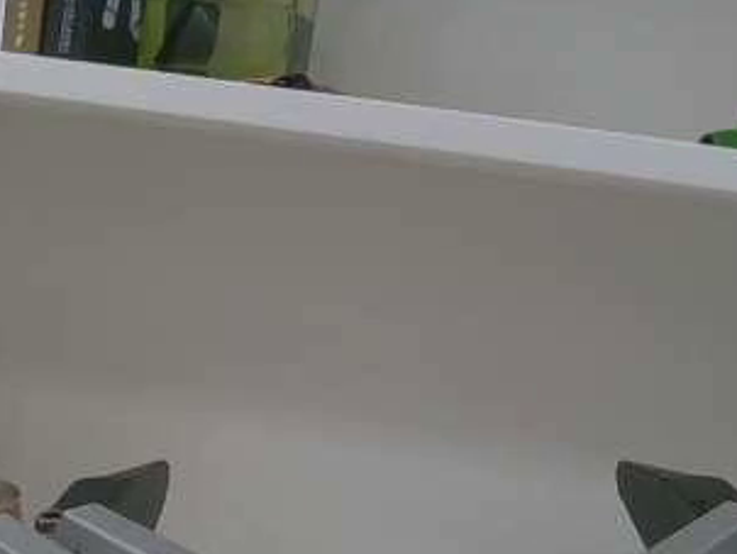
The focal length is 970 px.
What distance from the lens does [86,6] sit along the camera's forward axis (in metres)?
0.47

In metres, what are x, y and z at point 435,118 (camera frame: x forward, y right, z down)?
(0.410, 0.028, -0.068)

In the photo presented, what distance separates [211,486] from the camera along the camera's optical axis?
68.1 cm

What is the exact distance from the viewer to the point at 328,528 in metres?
0.68

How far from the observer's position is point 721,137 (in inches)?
19.17

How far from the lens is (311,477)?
26.54 inches

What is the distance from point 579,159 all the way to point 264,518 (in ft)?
1.27

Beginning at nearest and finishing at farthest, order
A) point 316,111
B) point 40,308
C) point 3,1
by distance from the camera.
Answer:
point 316,111
point 3,1
point 40,308

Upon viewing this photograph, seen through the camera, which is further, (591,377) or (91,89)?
(591,377)

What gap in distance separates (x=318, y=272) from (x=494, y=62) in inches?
7.24

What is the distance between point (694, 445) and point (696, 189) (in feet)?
0.95

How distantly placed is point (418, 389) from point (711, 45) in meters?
0.30

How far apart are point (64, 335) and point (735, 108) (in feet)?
1.58

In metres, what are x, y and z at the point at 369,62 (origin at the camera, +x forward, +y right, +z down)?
(0.645, 0.000, -0.145)

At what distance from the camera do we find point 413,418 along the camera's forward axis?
2.178 feet

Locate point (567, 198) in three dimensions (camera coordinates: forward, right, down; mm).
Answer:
(641, 132, -52)

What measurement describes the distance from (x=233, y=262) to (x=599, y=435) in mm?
276

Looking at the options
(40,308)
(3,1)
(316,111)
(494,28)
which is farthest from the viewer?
(40,308)

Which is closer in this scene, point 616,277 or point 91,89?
point 91,89

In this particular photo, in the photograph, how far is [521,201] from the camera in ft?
2.11

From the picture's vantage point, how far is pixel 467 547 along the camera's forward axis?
2.191 ft

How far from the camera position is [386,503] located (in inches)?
26.41

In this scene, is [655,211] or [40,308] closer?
[655,211]
